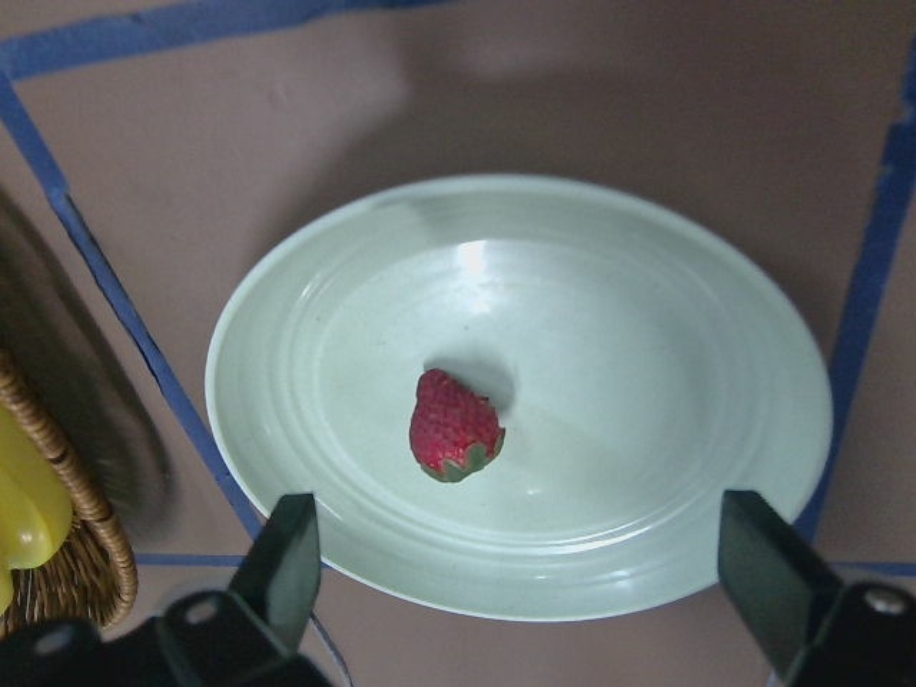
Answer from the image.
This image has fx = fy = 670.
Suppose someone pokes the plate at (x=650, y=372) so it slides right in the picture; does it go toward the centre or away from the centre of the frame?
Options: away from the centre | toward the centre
away from the centre
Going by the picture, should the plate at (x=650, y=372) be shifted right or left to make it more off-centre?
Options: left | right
right
